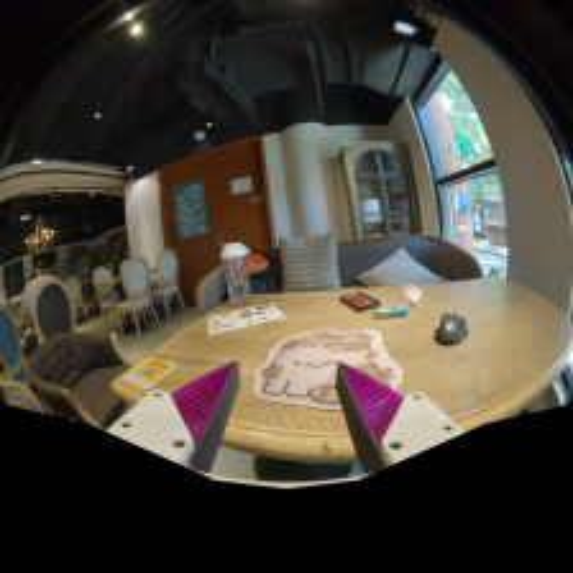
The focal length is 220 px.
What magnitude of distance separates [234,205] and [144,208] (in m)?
1.83

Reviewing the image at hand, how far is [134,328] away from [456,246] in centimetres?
386.7

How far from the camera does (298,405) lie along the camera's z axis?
0.28m

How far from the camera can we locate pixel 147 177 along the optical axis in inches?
122.02

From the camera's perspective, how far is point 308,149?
8.067 feet

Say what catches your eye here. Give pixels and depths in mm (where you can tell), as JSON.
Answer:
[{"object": "flat white paper", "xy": [246, 318], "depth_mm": 655}, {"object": "round wooden table", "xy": [487, 372]}, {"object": "dark red book", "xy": [359, 300], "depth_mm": 621}, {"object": "yellow-orange card", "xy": [149, 374], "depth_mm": 377}, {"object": "sofa", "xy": [438, 254], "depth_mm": 1420}, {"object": "dark computer mouse", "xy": [451, 328], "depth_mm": 340}]

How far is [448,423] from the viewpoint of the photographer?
6.4cm

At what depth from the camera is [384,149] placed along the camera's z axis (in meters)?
2.12

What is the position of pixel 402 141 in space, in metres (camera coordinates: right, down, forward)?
(1.447, -1.794, 2.068)

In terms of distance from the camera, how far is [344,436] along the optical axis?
0.703 feet

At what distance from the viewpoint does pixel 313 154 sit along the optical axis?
2488 millimetres

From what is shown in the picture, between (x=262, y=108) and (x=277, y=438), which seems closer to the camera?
(x=277, y=438)

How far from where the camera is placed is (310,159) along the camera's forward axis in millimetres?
2505

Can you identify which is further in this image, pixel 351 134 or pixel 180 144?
pixel 180 144

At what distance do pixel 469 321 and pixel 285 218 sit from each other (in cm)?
280.4

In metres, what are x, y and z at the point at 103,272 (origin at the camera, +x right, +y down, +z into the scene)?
(-2.918, -0.212, 2.645)

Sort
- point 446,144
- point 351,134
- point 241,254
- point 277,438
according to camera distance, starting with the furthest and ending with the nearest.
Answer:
point 351,134 > point 446,144 > point 241,254 > point 277,438

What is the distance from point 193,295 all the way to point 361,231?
282.5 centimetres
